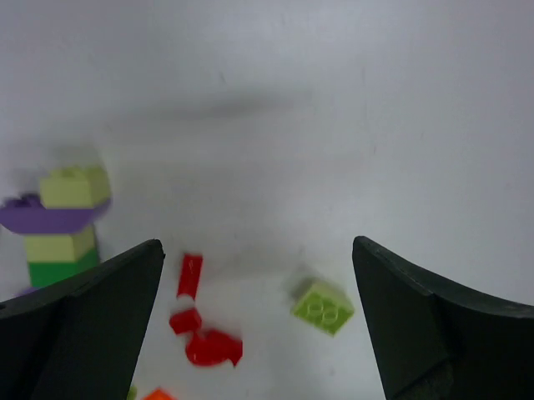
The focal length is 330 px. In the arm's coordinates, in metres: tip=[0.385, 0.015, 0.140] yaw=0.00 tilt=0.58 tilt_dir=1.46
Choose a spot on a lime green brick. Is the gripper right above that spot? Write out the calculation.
Lime green brick: pixel (75, 187)
Spot straight below the gripper: (251, 186)
Gap right in the picture ≈ -0.112 m
Gap up in the picture ≈ 0.012 m
Picture right, in the arm's axes = (cos(yaw), sin(yaw)) = (cos(0.00), sin(0.00)) = (1.000, 0.000)
Picture up, in the arm's axes = (-sin(yaw), cos(yaw)) = (0.000, 1.000)
Move = gap right × picture right + gap up × picture up = -0.112 × (1.000, 0.000) + 0.012 × (0.000, 1.000) = (-0.112, 0.012) m
Goal = tip + move = (0.385, 0.015) + (-0.112, 0.012) = (0.273, 0.027) m
Length of the move = √((-0.112)² + 0.012²) = 0.113 m
Lined up (within 0.02 m)? 0.113 ≥ 0.02, so no
